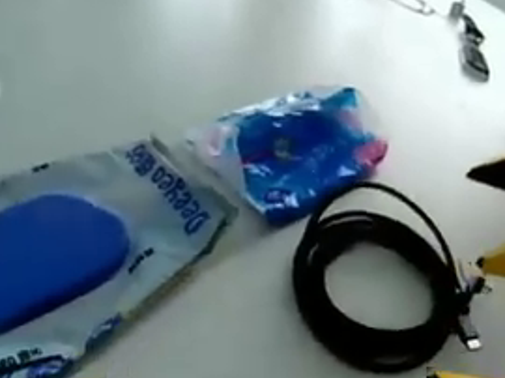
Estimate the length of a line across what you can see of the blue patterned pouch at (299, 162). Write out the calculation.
Physical size ≈ 7.7 cm
Edges: (263, 103), (323, 199)
Apparent size = √((323 - 263)² + (199 - 103)²) = 113 px
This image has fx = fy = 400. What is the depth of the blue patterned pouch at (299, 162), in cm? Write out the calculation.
Distance from the camera = focal length × physical size / apparent size = 400 × 7.7 / 113 = 27.3 cm
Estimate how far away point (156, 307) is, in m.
0.198
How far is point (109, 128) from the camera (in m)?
0.292
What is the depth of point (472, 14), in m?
0.904
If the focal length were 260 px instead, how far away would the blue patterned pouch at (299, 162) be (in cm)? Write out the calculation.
Distance from the camera = focal length × physical size / apparent size = 260 × 7.7 / 113 = 17.7 cm
